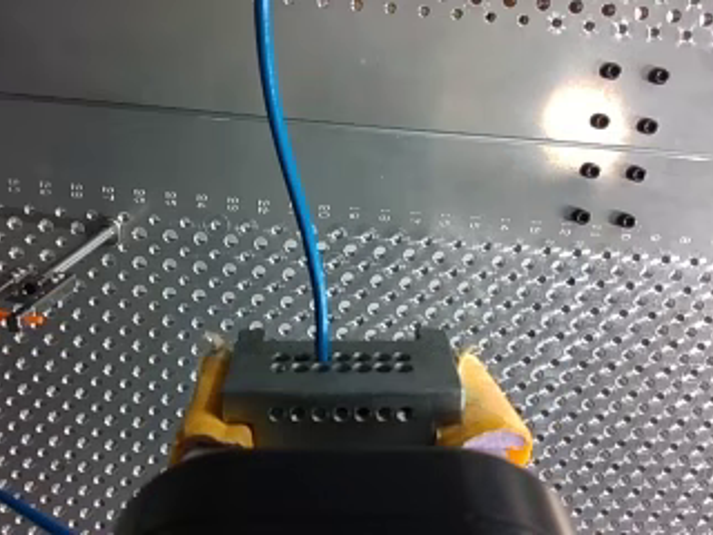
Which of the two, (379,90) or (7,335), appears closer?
(379,90)

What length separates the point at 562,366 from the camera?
18.87 inches

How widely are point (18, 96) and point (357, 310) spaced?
0.834ft

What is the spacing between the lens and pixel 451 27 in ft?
1.348

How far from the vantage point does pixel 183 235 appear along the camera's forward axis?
43.9 centimetres

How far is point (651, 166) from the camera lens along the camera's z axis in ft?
1.447

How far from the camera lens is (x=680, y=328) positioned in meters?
0.475

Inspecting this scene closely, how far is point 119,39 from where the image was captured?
1.324 feet

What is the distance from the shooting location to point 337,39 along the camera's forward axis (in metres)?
0.410

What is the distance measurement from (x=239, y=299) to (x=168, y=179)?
0.092 meters

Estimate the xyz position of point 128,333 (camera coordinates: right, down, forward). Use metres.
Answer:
(-0.159, 0.046, 0.460)

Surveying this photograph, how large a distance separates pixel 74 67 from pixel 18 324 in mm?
192

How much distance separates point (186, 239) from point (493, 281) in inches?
8.21

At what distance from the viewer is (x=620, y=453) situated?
0.502 m

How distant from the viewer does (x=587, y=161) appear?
17.26 inches

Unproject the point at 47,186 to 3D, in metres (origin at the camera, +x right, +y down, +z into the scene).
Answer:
(-0.198, -0.052, 0.426)

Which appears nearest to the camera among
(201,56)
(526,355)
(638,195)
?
(201,56)

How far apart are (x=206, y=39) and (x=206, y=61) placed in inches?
0.50

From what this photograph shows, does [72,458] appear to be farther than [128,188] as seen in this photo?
Yes

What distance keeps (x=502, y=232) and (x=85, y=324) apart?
28.9 cm

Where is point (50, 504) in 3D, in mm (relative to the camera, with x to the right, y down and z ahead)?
(-230, 178, 493)

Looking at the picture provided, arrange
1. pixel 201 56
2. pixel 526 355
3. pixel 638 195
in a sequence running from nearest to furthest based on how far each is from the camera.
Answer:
pixel 201 56 → pixel 638 195 → pixel 526 355

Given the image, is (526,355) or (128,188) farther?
(526,355)
